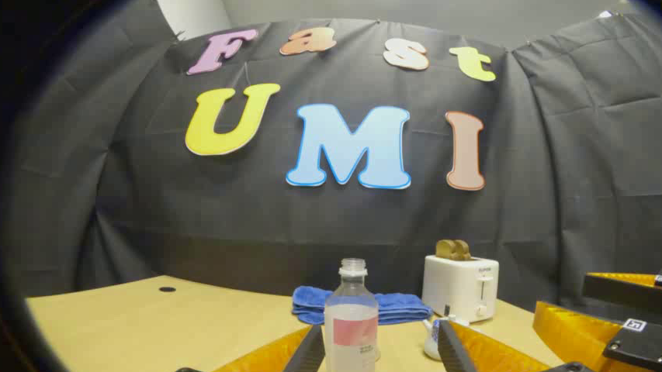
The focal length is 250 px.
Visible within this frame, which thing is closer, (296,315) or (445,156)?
(296,315)

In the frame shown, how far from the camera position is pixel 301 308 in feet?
1.793

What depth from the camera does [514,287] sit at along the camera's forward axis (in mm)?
628

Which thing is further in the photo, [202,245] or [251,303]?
[202,245]

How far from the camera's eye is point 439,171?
750mm

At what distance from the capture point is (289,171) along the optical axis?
0.791 metres

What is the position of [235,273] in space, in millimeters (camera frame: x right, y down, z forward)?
(-332, 316, 741)

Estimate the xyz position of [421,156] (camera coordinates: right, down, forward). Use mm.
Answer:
(291, -115, 768)

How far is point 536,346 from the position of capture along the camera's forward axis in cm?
24.4

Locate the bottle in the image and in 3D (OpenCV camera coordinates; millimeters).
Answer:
(350, 330), at (15, 180, 230)

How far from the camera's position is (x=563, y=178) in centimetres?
66.0

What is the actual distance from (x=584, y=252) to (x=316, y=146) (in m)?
1.047

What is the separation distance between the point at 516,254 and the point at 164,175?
1.403 m

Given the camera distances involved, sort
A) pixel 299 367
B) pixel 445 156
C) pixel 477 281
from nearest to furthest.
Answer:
1. pixel 299 367
2. pixel 477 281
3. pixel 445 156

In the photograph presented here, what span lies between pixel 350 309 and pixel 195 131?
3.147 feet

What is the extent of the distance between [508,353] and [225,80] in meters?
1.201

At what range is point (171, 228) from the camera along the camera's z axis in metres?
0.812

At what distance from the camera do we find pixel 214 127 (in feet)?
2.870
